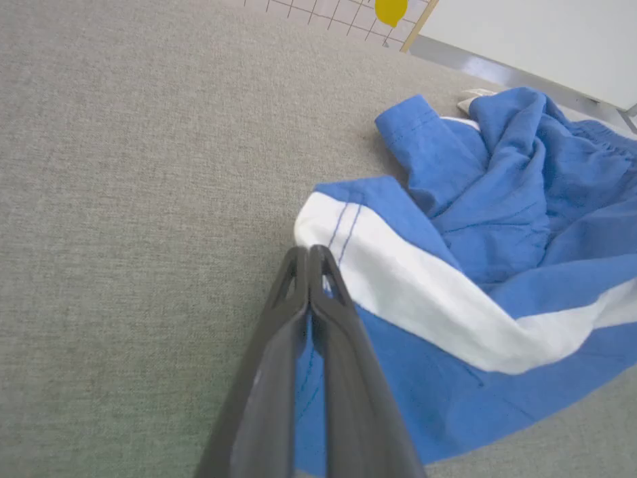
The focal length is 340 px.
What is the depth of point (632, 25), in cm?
97.6
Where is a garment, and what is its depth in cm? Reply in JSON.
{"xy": [479, 307], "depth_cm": 13.4}
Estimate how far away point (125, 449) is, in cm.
11.8
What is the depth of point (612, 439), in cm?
19.0
